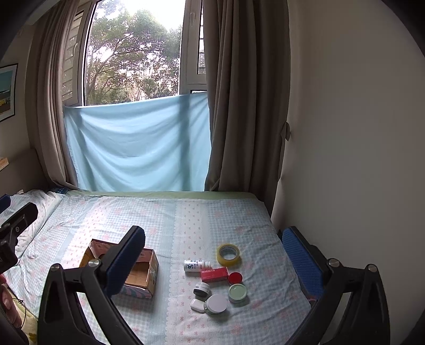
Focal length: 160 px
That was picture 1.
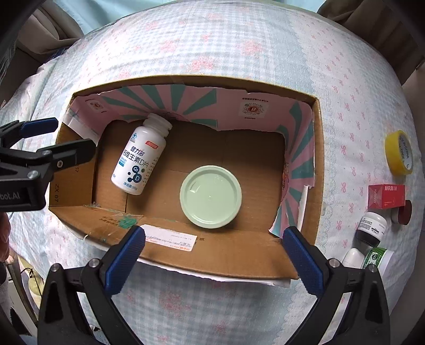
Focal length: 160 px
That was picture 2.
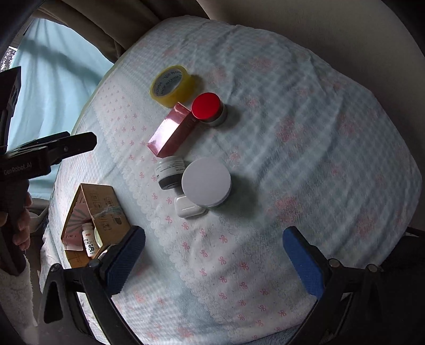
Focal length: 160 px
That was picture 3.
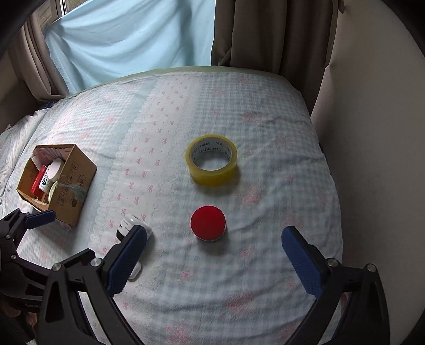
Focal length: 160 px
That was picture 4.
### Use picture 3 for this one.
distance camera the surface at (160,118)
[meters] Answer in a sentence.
The camera's distance to the surface at (160,118) comes out to 0.328 m.

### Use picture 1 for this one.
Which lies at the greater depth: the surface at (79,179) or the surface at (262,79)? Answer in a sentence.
Checking the surface at (79,179) against the surface at (262,79), the farther from the camera turns out to be the surface at (79,179).

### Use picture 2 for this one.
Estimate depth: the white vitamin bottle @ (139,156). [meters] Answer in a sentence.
The white vitamin bottle @ (139,156) is at a depth of 0.182 m.

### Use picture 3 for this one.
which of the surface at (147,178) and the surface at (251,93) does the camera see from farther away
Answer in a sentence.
Depth comparison of the surface at (147,178) and the surface at (251,93): the farther is the surface at (147,178).

